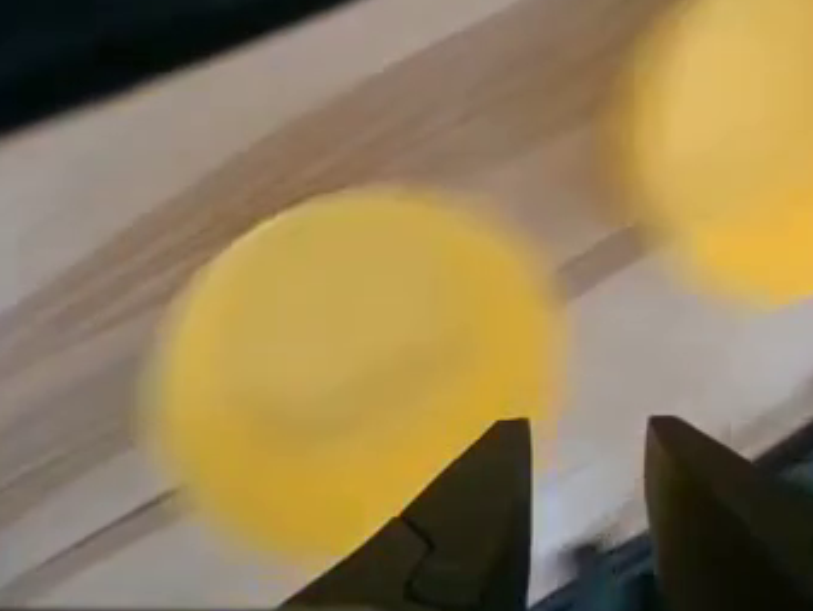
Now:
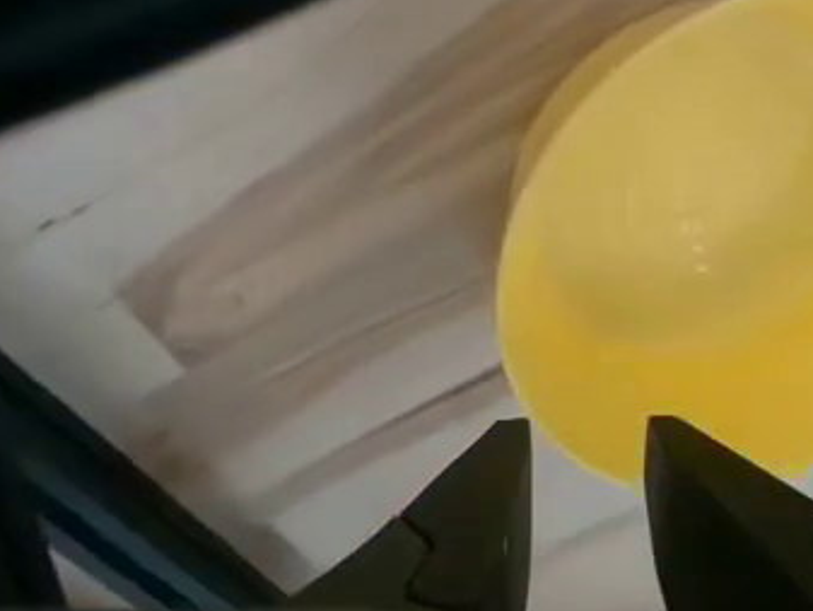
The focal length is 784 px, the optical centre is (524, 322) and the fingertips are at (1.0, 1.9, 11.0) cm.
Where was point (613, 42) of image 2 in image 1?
[258, 228]
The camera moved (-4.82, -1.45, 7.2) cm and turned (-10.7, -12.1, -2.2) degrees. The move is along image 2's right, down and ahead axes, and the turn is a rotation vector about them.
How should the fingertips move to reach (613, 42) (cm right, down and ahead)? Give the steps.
Same point in image 1: (258, 228)
Lens distortion: small
Without the rotation = (258, 228) rotated by (10.7, 12.1, 2.2) degrees = (433, 75)
Disparity in x = 433 - 613 = -180 px
Pixels from centre = 433 - 524 = -91 px
Depth = (focal length · move right - pixels from centre · move ahead) / disparity = (784 · (-4.82) - (-91) · 7.2) / (-180) = (-3778.88 - (-655.2)) / (-180) = -3123.68 / (-180) = 17.4 cm
Right of the camera = (x - centre x) · depth / focal length = (613 - 524) · 17.4 / 784 = 2.0 cm
Down from the camera = (y - centre y) · depth / focal length = (42 - 322) · 17.4 / 784 = -6.2 cm
From the fingertips = (right, down, depth) - fingertips = (2.0, -6.2, 17.4) - (1.0, 1.9, 11.0) = (1.0, -8.1, 6.4) cm
Between the fingers? no
